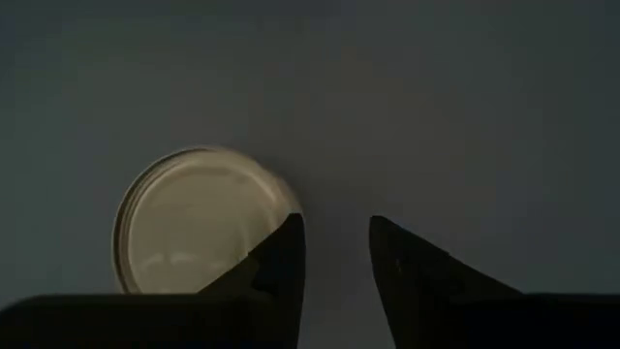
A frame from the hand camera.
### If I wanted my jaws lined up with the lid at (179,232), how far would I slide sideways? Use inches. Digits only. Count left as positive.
+2.5

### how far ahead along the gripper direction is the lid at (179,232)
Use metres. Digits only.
0.015

